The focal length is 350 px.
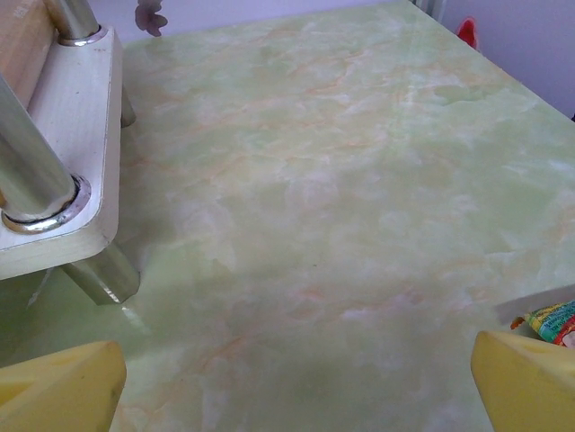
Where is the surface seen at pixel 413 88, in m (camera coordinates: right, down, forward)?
(0.104, -0.107, 0.292)

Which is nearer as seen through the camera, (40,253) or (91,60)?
(40,253)

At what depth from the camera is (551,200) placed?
0.207 meters

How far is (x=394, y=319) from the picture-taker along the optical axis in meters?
0.164

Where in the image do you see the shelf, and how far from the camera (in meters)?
[85,135], 0.161 meters

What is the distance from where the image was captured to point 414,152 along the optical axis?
9.46 inches

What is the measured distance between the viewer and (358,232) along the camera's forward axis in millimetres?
198

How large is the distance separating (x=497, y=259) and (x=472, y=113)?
134 mm

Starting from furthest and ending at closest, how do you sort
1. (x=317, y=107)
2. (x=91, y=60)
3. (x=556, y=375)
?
(x=317, y=107) > (x=91, y=60) > (x=556, y=375)

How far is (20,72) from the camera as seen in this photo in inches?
6.91

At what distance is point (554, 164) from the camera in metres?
0.227

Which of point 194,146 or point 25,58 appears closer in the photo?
point 25,58

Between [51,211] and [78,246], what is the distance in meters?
0.016

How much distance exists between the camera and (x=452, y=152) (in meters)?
0.238

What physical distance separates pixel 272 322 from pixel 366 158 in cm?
13.0

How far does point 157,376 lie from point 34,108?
0.148 meters

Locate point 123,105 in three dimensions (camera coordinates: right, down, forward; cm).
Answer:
(-12.9, -8.6, 27.0)

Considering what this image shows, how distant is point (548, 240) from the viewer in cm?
18.9

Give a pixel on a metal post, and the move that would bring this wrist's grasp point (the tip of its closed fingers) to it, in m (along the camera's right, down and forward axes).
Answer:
(31, 180), offset (-0.088, -0.049, 0.023)
